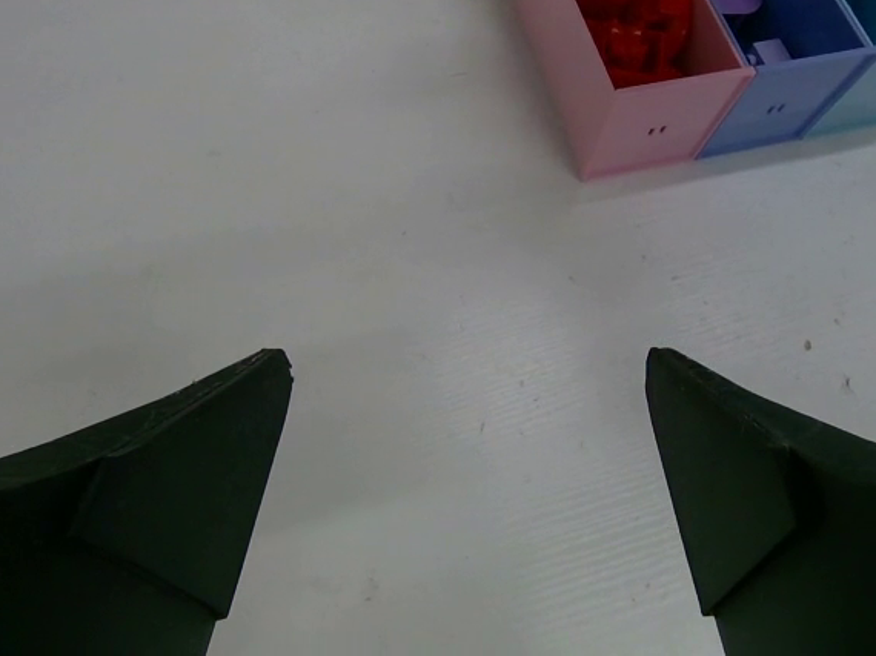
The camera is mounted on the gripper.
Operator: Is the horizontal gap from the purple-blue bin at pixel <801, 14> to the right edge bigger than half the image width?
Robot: No.
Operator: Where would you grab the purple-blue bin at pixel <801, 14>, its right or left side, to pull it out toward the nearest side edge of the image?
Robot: Right.
